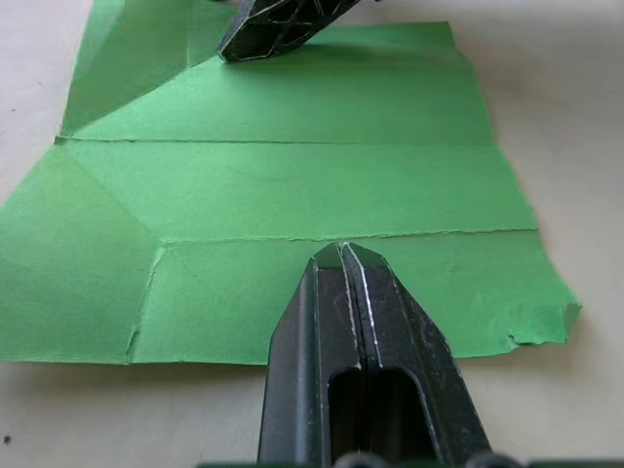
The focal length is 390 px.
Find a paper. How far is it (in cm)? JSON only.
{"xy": [161, 234], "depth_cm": 9.8}
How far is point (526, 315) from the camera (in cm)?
9.5
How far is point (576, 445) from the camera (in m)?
0.08
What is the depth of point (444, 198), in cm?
11.5
